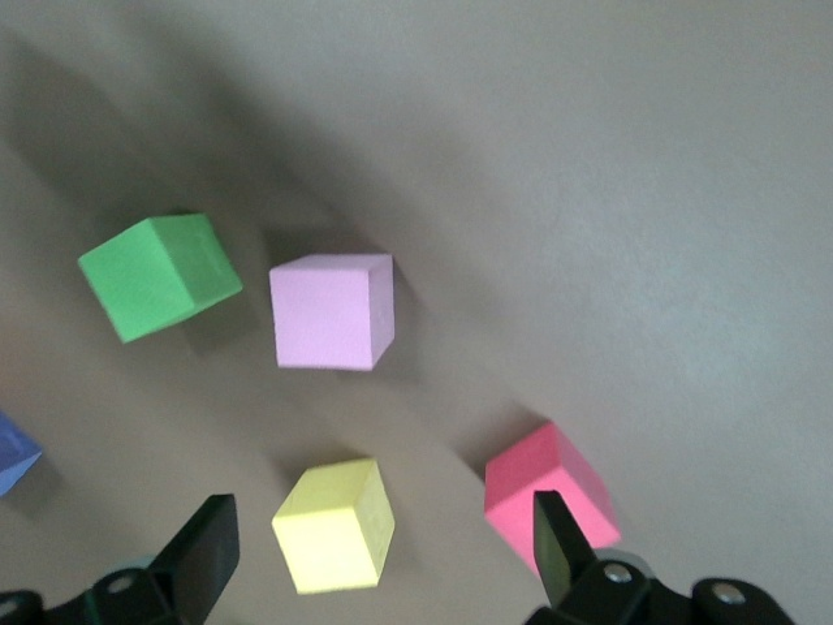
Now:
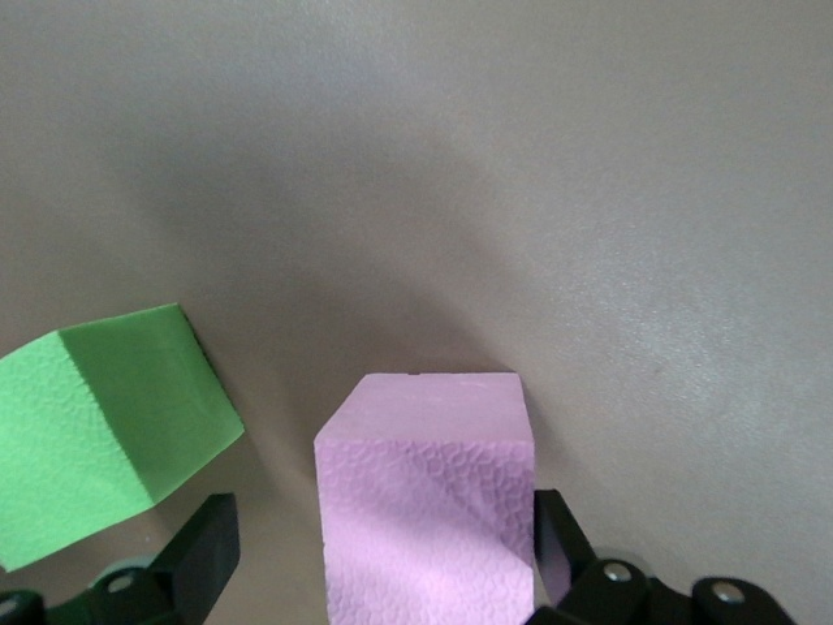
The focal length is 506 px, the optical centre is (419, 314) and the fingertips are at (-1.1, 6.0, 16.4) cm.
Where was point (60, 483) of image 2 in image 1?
[152, 295]
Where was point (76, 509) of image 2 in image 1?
[159, 309]
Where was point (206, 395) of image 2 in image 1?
[221, 265]
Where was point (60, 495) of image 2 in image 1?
[152, 301]
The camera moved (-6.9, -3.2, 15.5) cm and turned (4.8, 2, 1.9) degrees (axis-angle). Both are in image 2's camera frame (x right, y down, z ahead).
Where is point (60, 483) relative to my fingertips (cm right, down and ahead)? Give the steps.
Same point in image 1: (152, 295)
Lens distortion: small
Corrected for the turn = (152, 295) rotated by (-4.8, -2, -1.9) degrees = (129, 347)
Parallax in y = 347 - 483 = -136 px
Pixels from centre = 347 - 314 = 33 px
Depth = (focal length × move down - pixels from centre × move ahead) / parallax = (506 × (-3.2) - 33 × 15.5) / (-136) = (-1619.2 - 511.5) / (-136) = -2130.7 / (-136) = 15.7 cm
Right of the camera ≈ -11.3 cm
Down from the camera ≈ 5.3 cm
Offset = (right, down, depth) - fingertips = (-11.3, 5.3, 15.7) - (-1.1, 6.0, 16.4) = (-10.2, -0.7, -0.7) cm
Would closing now pinch that exact spot? no
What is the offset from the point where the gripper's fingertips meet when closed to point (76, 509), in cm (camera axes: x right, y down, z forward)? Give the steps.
Same point in image 1: (159, 309)
Lens distortion: small
Corrected for the turn = (159, 309) rotated by (-4.8, -2, -1.9) degrees = (136, 361)
Parallax in y = 361 - 509 = -148 px
Pixels from centre = 361 - 314 = 47 px
Depth = (focal length × move down - pixels from centre × move ahead) / parallax = (506 × (-3.2) - 47 × 15.5) / (-148) = (-1619.2 - 728.5) / (-148) = -2347.7 / (-148) = 15.9 cm
Right of the camera = (x - centre x) × depth / focal length = (76 - 419) × 15.9 / 506 = -10.8 cm
Down from the camera = (y - centre y) × depth / focal length = (509 - 314) × 15.9 / 506 = 6.1 cm
Offset = (right, down, depth) - fingertips = (-10.8, 6.1, 15.9) - (-1.1, 6.0, 16.4) = (-9.7, 0.1, -0.5) cm
Would closing now pinch that exact spot? no
